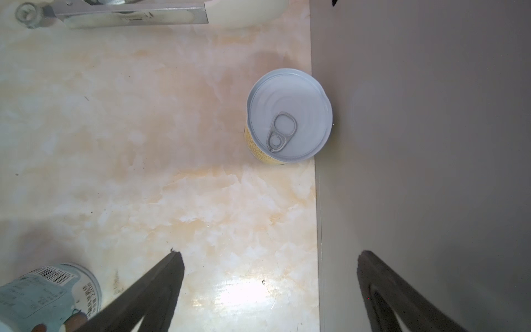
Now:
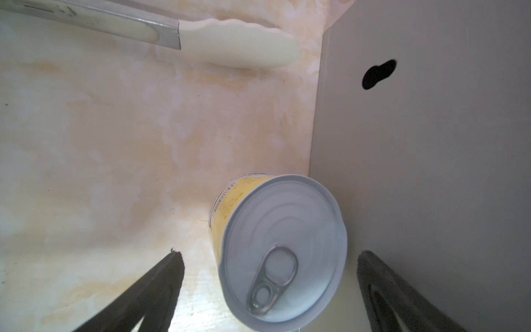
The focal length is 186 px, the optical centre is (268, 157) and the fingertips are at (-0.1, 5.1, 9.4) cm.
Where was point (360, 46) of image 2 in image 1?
out of view
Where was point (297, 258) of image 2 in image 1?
[296, 121]
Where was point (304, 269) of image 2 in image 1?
[303, 127]
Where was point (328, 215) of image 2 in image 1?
[314, 92]
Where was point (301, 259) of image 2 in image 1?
[299, 121]
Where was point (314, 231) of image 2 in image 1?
[305, 103]
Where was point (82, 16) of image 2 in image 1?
[156, 16]
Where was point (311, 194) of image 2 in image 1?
[300, 80]
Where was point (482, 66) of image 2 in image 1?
out of view
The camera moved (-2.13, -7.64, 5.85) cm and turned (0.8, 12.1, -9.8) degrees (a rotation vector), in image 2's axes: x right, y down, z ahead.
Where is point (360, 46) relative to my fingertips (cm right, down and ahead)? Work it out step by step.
In image 1: out of view, so can't triangulate
Depth by eye ≈ 14.0 cm
Right of the camera ≈ 7.0 cm
Down from the camera ≈ -7.8 cm
Offset = (right, down, depth) − fingertips = (7.0, -7.8, 14.0) − (-0.1, 5.1, 9.4) = (7.1, -12.9, 4.6) cm
If I closed now, would that point be between the fingertips? no
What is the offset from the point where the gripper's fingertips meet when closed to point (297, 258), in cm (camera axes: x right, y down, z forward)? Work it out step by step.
In image 1: (296, 121)
Lens distortion: small
With the camera's turn undone = (296, 121) rotated by (-0.8, -12.1, 9.8) degrees = (262, 126)
Disparity in y = 126 − 258 = -132 px
Pixels from centre = 126 − 157 = -31 px
Depth = (focal length × move down − pixels from centre × move ahead) / disparity = (186 × (-7.64) − (-31) × 5.85) / (-132) = (-1421.04 − (-181.35)) / (-132) = -1239.69 / (-132) = 9.4 cm
Right of the camera ≈ 1.5 cm
Down from the camera ≈ 4.8 cm
Offset = (right, down, depth) − fingertips = (1.5, 4.8, 9.4) − (-0.1, 5.1, 9.4) = (1.6, -0.3, 0.0) cm
If I closed now, would that point be between the fingertips? yes
